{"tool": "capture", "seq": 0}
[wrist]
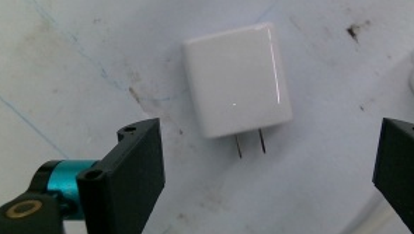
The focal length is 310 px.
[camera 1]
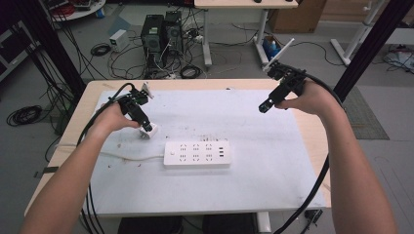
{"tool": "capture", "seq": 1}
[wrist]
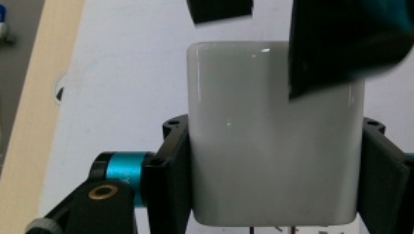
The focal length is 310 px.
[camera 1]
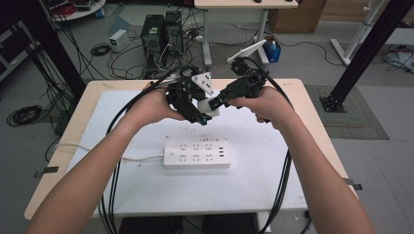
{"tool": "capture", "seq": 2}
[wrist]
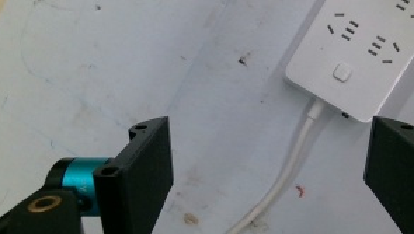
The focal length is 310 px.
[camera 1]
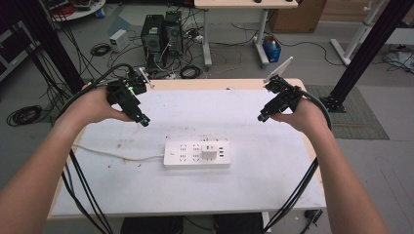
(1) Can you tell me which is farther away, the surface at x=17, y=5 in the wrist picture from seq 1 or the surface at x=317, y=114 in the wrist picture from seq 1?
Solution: the surface at x=17, y=5 in the wrist picture from seq 1
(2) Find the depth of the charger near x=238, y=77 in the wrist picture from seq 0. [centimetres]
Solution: 14.9cm
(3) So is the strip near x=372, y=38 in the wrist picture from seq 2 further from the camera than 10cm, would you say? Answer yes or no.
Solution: yes
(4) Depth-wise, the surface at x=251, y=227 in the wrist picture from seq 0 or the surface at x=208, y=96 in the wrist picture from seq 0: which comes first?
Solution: the surface at x=208, y=96 in the wrist picture from seq 0
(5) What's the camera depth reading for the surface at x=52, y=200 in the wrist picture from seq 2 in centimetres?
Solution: 7.5cm
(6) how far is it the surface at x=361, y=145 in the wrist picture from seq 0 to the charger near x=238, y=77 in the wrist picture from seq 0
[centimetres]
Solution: 8.4cm
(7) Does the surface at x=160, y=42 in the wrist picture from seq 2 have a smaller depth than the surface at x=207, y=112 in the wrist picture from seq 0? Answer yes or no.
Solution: no
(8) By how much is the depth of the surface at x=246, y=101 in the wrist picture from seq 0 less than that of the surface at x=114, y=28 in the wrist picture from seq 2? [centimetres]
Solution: 17.0cm
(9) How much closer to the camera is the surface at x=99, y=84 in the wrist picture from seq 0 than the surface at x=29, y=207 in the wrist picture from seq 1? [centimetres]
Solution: 23.5cm
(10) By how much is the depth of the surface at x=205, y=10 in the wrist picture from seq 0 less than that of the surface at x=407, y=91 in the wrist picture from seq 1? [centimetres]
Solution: 11.7cm
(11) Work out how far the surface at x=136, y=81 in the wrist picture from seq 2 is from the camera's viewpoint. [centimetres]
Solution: 31.5cm
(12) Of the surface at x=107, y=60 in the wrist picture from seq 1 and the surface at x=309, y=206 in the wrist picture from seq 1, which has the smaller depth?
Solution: the surface at x=309, y=206 in the wrist picture from seq 1
